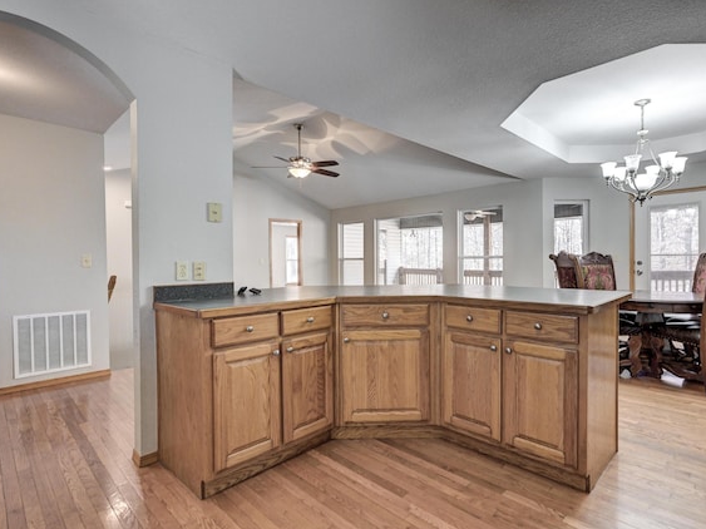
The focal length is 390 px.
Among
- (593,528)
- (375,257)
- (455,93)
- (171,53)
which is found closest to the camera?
(593,528)

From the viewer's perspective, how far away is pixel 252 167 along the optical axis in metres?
7.45

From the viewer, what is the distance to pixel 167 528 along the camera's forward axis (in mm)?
1647

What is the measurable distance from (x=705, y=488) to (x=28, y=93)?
4906 mm

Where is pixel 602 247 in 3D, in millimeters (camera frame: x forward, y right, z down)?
(5586, 3668, -248)

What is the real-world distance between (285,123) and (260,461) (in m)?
4.33

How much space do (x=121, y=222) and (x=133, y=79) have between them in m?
4.37

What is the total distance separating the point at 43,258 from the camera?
145 inches

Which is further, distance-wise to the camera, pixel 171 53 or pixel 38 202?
pixel 38 202

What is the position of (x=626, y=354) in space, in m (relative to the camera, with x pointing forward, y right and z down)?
(3.71, 2.68, 0.88)

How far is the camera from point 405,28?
2.09m

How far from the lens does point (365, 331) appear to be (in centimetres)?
238

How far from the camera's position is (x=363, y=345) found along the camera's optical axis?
7.79 feet

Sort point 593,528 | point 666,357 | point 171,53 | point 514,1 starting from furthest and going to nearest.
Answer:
point 666,357 > point 171,53 > point 514,1 > point 593,528

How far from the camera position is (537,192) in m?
5.65

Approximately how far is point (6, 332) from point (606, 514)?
450 cm

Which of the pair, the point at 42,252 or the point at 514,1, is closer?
the point at 514,1

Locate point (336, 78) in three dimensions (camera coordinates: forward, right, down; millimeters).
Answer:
(2658, -107, -1266)

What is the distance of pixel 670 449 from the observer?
2.17 metres

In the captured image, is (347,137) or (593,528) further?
(347,137)

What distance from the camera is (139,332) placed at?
85.6 inches

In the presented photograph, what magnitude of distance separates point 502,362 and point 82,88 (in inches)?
135

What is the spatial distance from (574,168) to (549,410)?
4260 millimetres
